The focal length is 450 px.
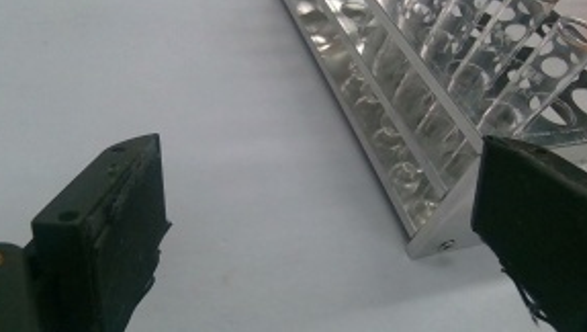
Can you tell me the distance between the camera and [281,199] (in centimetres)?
21.4

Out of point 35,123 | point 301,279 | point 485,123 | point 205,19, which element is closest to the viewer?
point 485,123

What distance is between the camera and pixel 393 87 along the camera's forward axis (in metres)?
0.21

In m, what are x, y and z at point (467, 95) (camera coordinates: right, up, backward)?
(0.066, 0.027, -0.172)

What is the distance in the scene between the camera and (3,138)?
206 mm

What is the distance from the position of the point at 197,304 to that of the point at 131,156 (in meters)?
0.11

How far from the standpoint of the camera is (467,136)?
0.17 m

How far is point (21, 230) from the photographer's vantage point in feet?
0.58

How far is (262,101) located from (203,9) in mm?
99

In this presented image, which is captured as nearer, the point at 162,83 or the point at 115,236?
the point at 115,236

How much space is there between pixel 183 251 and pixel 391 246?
9.5 centimetres

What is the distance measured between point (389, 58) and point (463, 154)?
0.206 ft

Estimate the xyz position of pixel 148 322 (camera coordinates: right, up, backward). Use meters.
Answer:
(-0.055, -0.059, -0.166)

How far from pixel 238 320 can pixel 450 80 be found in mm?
126

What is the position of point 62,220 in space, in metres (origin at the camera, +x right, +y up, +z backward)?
(-0.035, -0.008, -0.065)

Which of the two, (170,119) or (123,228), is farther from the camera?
(170,119)

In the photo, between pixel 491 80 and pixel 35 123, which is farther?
pixel 35 123

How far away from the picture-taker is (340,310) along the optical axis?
185 mm

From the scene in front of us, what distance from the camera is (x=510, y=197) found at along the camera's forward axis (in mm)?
91

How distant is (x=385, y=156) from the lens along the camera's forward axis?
0.22m

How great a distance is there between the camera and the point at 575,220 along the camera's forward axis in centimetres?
7.6

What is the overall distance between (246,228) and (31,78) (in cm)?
14.7

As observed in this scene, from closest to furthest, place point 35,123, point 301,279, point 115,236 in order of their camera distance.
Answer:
point 115,236 < point 301,279 < point 35,123
